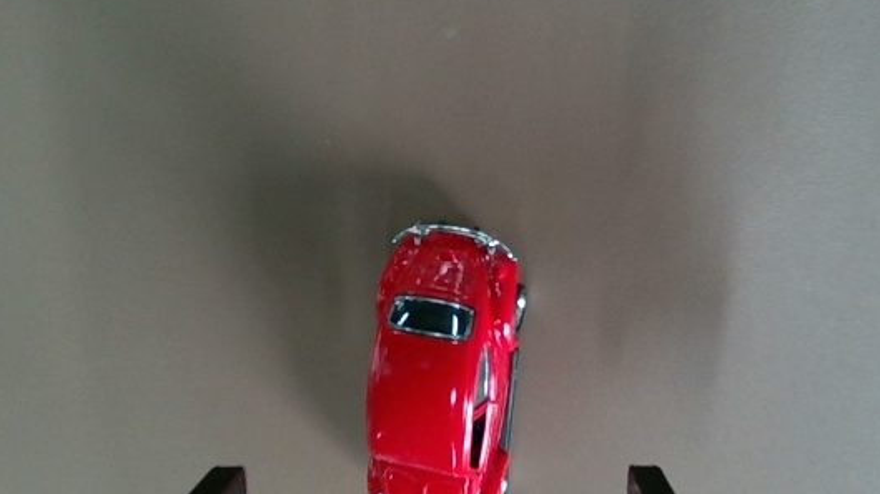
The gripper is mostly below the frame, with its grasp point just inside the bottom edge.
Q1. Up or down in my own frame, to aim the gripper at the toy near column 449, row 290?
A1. up

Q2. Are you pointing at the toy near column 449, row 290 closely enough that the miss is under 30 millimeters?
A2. no

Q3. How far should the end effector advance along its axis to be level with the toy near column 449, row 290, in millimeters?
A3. 34 millimeters

